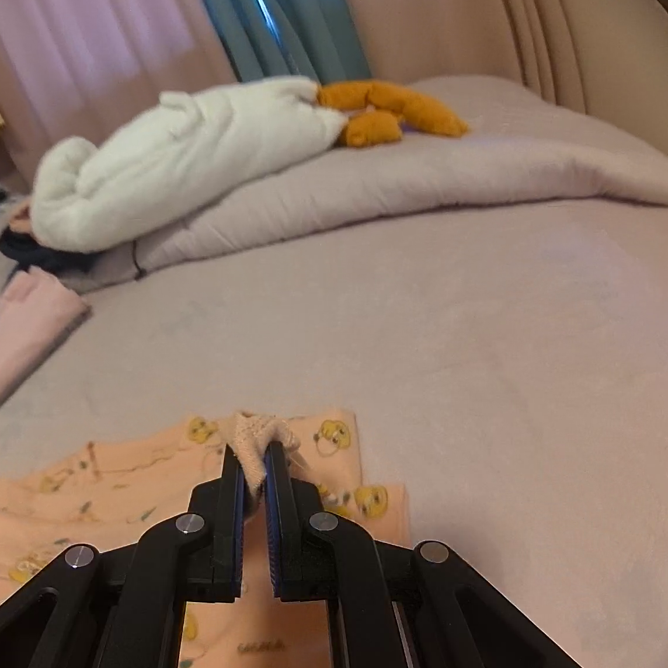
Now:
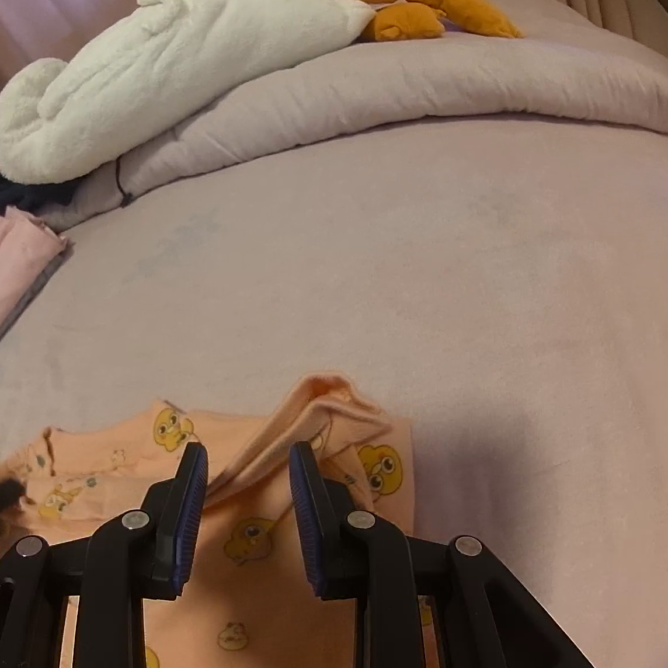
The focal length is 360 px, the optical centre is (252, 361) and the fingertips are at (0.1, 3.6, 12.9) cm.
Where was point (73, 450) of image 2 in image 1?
[118, 454]
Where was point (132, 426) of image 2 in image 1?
[172, 436]
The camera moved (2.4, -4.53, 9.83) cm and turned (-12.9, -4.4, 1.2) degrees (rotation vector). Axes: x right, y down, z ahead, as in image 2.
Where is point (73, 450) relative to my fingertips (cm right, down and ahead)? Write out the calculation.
Match in image 1: (118, 454)
Lens distortion: too large to triangulate
Estimated depth: about 21.9 cm
Right of the camera: about -12.2 cm
Down from the camera: about 6.1 cm
Offset = (right, down, depth) - fingertips = (-12.2, 6.1, 21.9) - (0.1, 3.6, 12.9) = (-12.3, 2.5, 9.0) cm
Between the fingers? no
